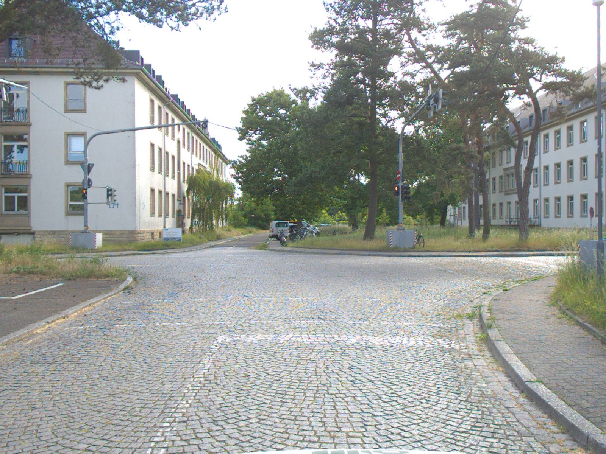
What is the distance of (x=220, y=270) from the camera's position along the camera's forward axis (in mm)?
20169

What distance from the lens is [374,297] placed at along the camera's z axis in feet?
41.6

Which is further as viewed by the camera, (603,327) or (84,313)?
(84,313)

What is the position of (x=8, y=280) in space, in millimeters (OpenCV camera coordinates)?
(-7539, 1307, 16004)

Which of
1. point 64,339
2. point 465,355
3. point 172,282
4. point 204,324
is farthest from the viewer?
point 172,282

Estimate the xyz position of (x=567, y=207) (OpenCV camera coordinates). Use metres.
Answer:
(27.68, -1.91, 62.99)

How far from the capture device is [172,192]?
58082 mm

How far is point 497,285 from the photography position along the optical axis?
15.5 m

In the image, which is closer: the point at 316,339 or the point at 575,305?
the point at 316,339

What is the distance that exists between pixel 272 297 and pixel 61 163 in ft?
119

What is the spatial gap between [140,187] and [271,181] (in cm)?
1166

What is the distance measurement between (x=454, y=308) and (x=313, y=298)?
2.88 m

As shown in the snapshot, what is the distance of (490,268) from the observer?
2081 centimetres

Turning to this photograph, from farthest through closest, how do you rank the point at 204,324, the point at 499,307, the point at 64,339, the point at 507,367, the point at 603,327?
the point at 499,307, the point at 204,324, the point at 64,339, the point at 603,327, the point at 507,367

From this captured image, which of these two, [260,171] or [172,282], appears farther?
[260,171]

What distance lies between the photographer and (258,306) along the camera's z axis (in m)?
11.4

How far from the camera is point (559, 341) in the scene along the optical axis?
24.7ft

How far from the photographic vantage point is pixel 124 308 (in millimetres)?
11568

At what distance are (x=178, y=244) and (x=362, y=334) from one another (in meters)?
35.0

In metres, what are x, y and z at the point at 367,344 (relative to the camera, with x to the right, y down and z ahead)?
(0.82, 1.43, 7.77)

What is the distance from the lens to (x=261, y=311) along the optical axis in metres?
10.6

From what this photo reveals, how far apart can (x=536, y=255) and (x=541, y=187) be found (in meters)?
44.9

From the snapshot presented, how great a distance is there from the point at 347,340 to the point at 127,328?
11.2ft
